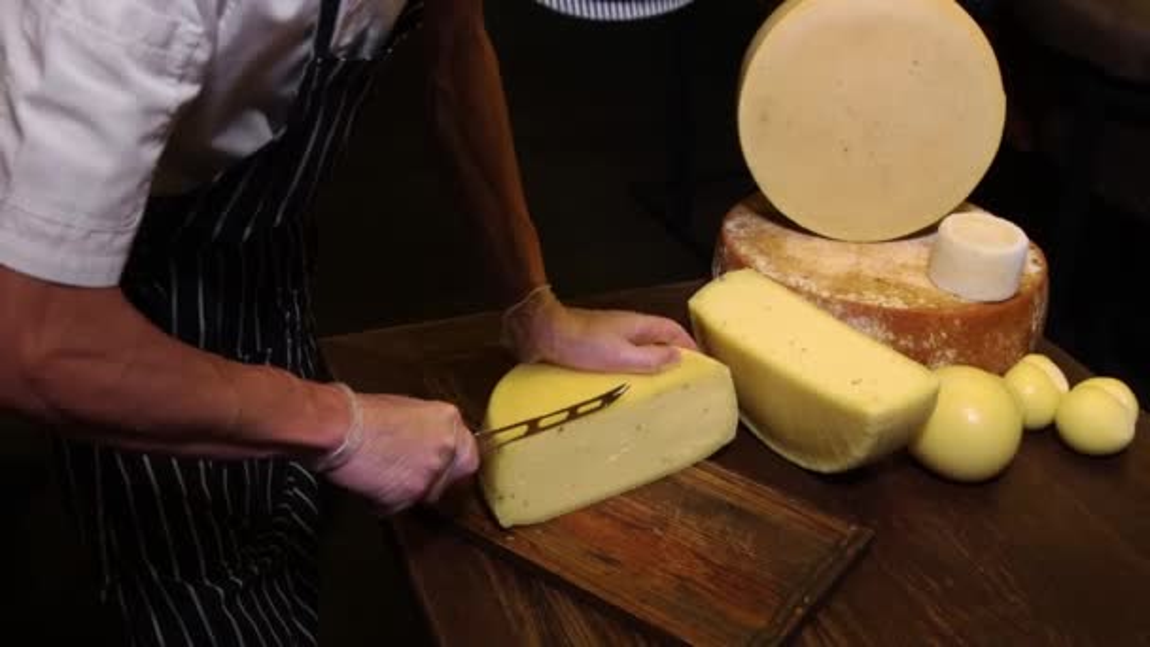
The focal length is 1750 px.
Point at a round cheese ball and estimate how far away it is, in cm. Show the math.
Pixel: (969, 426)
Endpoints: (954, 479), (986, 371)
Span in pixels = √((986 - 954)² + (479 - 371)²) = 113 px
Actual span ≈ 9.9 cm
Depth = focal length × actual span / span in pixels = 1750 × 9.9 / 113 = 153.3 cm
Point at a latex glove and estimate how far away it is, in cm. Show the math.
Pixel: (592, 337)
Endpoints: (504, 324), (695, 349)
Span in pixels = √((695 - 504)² + (349 - 324)²) = 193 px
Actual span ≈ 18.0 cm
Depth = focal length × actual span / span in pixels = 1750 × 18.0 / 193 = 163.2 cm
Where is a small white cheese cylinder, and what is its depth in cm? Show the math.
Pixel: (978, 256)
Endpoints: (931, 252), (1026, 260)
Span in pixels = √((1026 - 931)² + (260 - 252)²) = 95 px
Actual span ≈ 9.1 cm
Depth = focal length × actual span / span in pixels = 1750 × 9.1 / 95 = 167.6 cm
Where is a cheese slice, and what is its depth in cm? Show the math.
Pixel: (604, 436)
Endpoints: (481, 472), (734, 396)
Span in pixels = √((734 - 481)² + (472 - 396)²) = 264 px
Actual span ≈ 23.1 cm
Depth = focal length × actual span / span in pixels = 1750 × 23.1 / 264 = 153.1 cm
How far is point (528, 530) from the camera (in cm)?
148.6
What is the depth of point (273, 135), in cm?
145.0
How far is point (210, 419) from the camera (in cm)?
129.4
